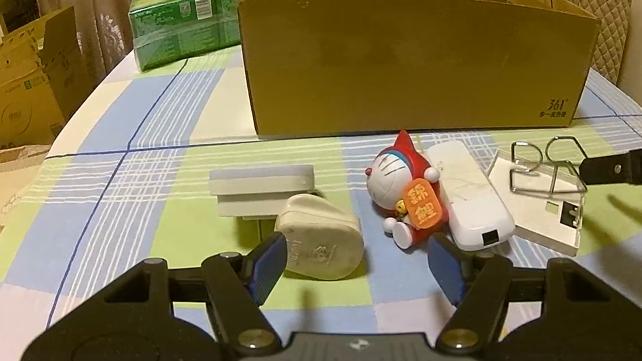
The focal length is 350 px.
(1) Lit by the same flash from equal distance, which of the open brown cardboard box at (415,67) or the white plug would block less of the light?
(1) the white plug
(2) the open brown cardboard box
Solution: 1
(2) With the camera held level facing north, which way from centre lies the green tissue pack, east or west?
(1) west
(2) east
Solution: 1
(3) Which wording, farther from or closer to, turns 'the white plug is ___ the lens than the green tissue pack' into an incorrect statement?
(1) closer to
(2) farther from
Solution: 2
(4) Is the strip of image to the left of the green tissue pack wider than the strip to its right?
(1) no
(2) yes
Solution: 1
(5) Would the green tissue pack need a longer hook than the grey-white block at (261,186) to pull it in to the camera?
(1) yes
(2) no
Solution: 1
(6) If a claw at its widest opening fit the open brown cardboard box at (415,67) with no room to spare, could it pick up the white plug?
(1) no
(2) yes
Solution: 2
